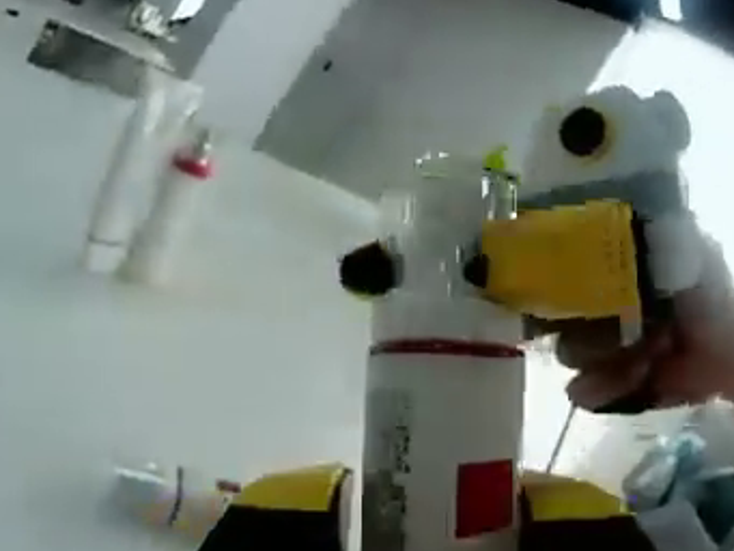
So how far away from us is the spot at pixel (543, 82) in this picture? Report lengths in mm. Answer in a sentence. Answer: The depth of the spot at pixel (543, 82) is 2541 millimetres.
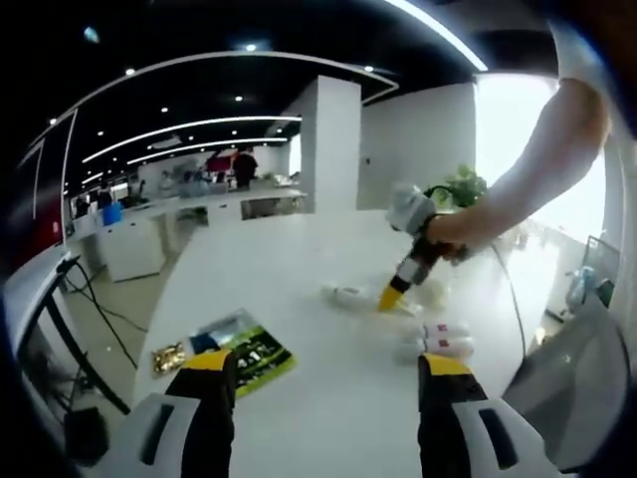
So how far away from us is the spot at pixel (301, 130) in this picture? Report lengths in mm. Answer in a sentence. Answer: The depth of the spot at pixel (301, 130) is 2678 millimetres.
